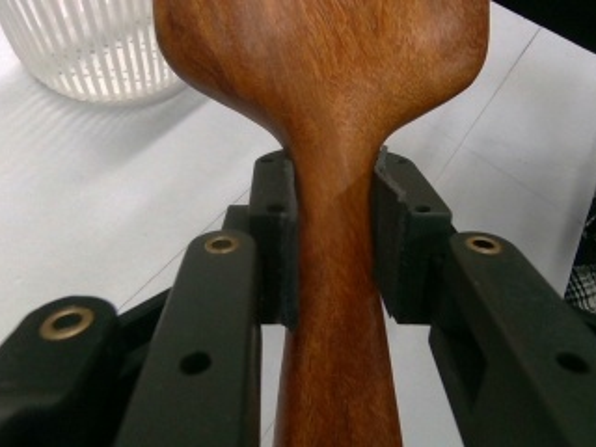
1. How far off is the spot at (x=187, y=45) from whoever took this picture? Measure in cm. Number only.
9
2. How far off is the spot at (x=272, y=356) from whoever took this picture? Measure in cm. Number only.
20
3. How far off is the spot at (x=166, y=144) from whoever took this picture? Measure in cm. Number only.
26
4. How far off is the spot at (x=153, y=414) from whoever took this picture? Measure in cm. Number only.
4
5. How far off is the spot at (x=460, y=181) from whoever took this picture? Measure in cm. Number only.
29
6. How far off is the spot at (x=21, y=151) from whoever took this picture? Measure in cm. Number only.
23
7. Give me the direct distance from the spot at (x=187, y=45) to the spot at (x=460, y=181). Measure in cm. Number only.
25
